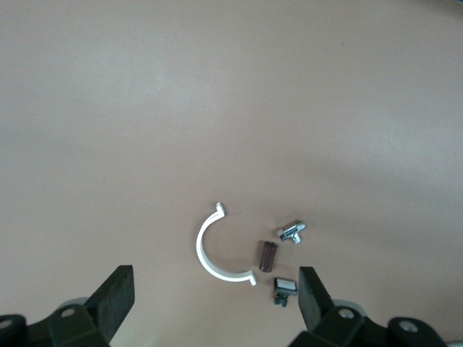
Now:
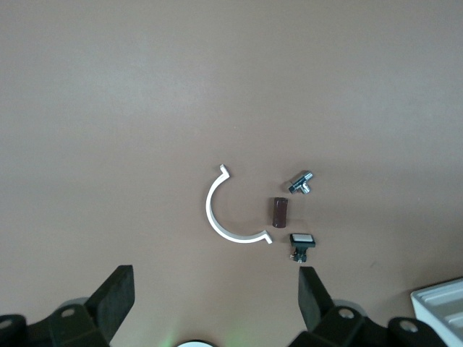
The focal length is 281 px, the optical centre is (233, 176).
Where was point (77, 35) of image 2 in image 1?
[96, 56]
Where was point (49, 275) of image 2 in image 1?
[32, 281]
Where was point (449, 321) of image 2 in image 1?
out of view
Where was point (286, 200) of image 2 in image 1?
[276, 246]
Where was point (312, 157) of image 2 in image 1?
[307, 209]
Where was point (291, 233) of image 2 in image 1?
[276, 278]
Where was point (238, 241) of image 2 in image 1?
[223, 278]
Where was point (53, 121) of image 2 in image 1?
[59, 134]
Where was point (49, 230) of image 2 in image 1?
[39, 238]
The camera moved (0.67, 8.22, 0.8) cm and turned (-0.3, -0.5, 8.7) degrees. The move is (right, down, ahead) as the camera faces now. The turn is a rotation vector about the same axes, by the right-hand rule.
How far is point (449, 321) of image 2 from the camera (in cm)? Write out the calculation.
Same point in image 1: out of view, so can't triangulate
Estimated depth ≈ 55.0 cm
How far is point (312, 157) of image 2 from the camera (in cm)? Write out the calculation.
Same point in image 1: (307, 209)
Lens distortion: small
Without the rotation = (307, 209) rotated by (0.3, 0.5, -8.7) degrees = (314, 196)
Shift in y = 196 - 157 = 39 px
Pixels from centre = 196 - 176 = 20 px
Depth = (focal length × move down - pixels from centre × move ahead) / shift = (281 × 8.22 - 20 × 0.8) / 39 = (2309.82 - 16) / 39 = 2293.82 / 39 = 58.8 cm
